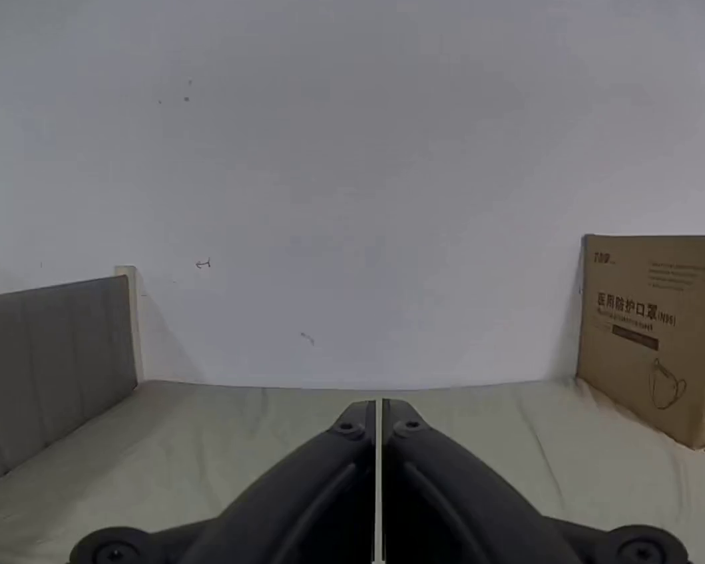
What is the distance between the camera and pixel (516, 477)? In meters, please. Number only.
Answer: 0.644
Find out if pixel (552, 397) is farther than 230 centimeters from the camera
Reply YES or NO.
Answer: NO
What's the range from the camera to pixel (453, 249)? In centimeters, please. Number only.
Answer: 114.0
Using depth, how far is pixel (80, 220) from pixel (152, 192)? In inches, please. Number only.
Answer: 13.0
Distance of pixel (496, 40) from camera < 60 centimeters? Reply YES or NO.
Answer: NO
